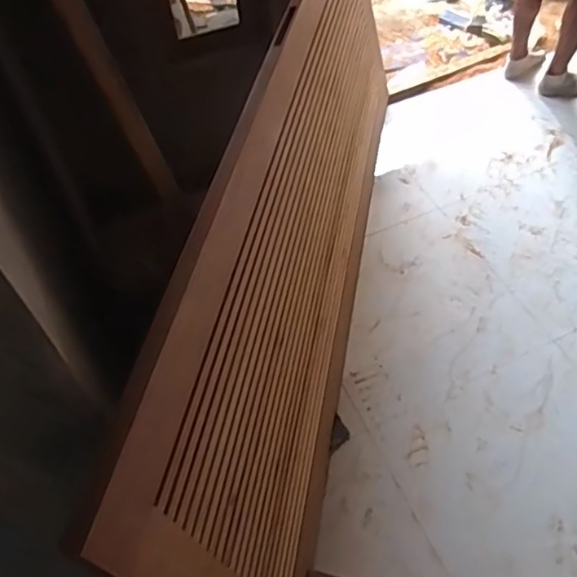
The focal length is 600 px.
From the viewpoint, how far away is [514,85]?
217.3 centimetres

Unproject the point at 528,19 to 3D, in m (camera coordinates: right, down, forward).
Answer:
(0.861, -0.966, 2.054)

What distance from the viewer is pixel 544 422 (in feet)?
4.735

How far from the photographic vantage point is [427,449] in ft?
4.769

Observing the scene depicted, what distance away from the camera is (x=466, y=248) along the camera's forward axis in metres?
1.782

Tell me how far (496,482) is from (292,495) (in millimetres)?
512

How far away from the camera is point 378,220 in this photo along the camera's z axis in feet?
6.150

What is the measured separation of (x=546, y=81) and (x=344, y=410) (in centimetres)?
146.3

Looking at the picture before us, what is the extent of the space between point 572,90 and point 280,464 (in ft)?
5.831

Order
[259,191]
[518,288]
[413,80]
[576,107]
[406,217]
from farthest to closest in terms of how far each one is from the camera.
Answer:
1. [413,80]
2. [576,107]
3. [406,217]
4. [518,288]
5. [259,191]

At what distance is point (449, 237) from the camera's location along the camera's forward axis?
181.2 centimetres

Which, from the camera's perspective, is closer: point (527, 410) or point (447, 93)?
point (527, 410)

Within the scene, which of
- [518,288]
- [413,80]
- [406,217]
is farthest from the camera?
[413,80]

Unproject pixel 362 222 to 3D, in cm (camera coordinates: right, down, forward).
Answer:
(22.9, -20.4, 183.0)

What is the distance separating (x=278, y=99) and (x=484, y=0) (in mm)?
1826

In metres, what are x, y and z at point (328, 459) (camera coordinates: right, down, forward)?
(0.098, 0.401, 1.438)

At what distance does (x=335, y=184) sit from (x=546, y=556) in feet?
3.246

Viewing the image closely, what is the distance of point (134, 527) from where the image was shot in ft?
2.501

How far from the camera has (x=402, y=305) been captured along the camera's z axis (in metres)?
1.690

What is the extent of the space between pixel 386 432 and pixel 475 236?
69.4cm

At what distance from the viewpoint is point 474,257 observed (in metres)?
1.745

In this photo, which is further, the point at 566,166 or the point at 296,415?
the point at 566,166

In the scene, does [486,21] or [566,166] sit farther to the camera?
[486,21]
